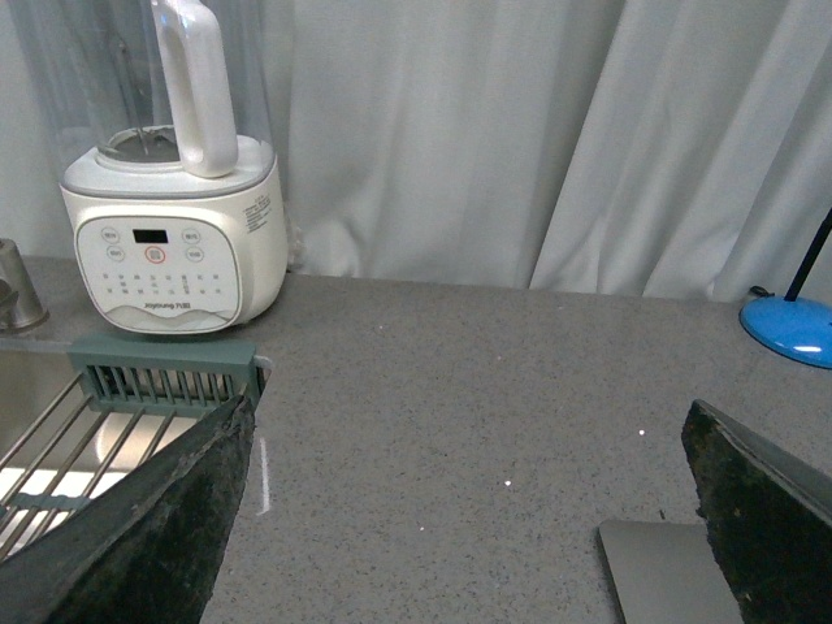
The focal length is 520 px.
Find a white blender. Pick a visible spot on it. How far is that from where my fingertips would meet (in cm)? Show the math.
Where the fingertips would meet: at (468, 413), depth ≈ 10.2 cm
White blender: at (169, 163), depth ≈ 50.9 cm
Forward = object depth - fingertip depth = 50.9 - 10.2 = 40.7 cm
Right of the fingertips ≈ -25.3 cm
Down from the fingertips ≈ -17.2 cm
Total distance = √(forward² + right² + down²) = √(40.7² + (-25.3)² + (-17.2)²) = 50.9 cm
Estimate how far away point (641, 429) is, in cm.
49.3
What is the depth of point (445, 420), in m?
0.489
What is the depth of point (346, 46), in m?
0.574
